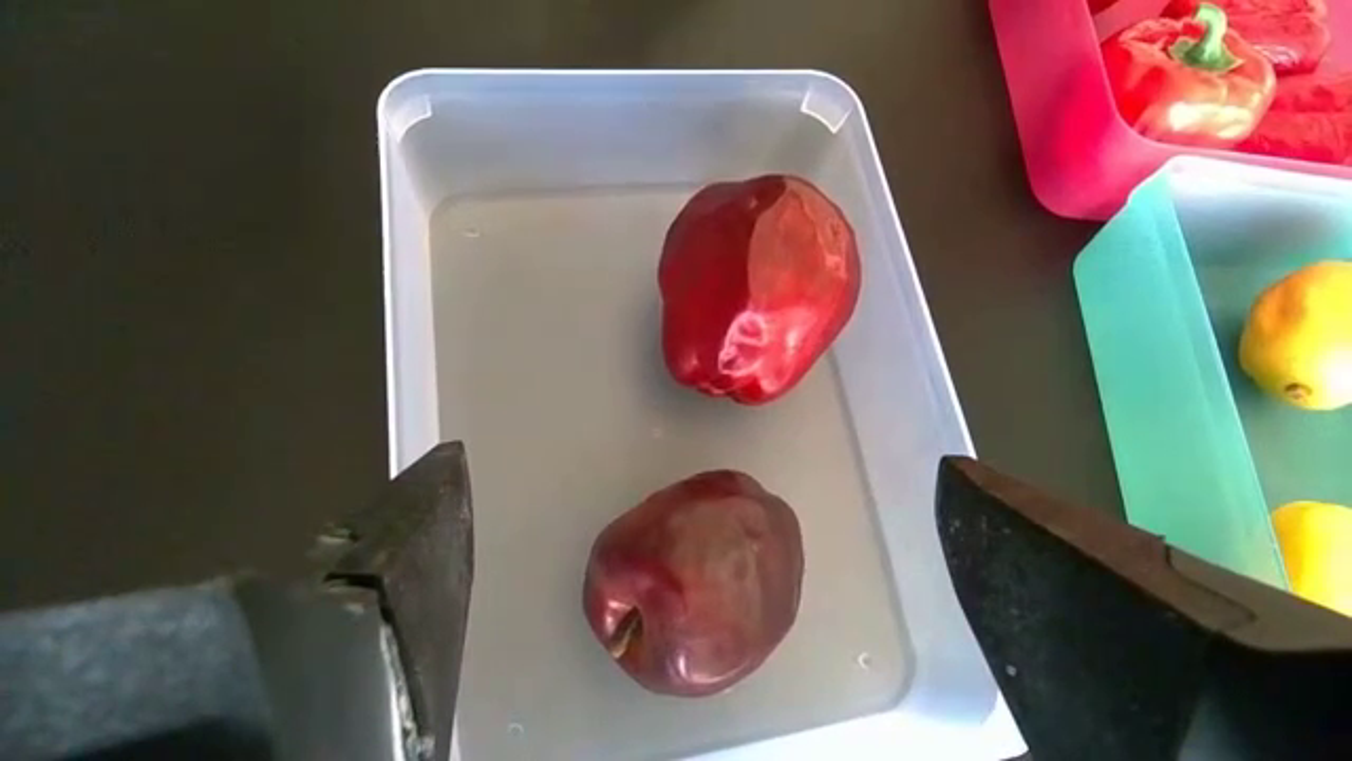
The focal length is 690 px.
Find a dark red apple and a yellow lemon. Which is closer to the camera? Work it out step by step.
Dark red apple: at (691, 584), depth ≈ 20.9 cm
Yellow lemon: at (1298, 326), depth ≈ 32.2 cm
Compare the depths: 20.9 < 32.2
Closer to the camera: dark red apple
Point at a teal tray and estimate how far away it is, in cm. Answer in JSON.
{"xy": [1222, 453], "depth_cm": 26.4}
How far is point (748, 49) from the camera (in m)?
0.385
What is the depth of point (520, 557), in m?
0.264
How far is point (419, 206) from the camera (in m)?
0.292
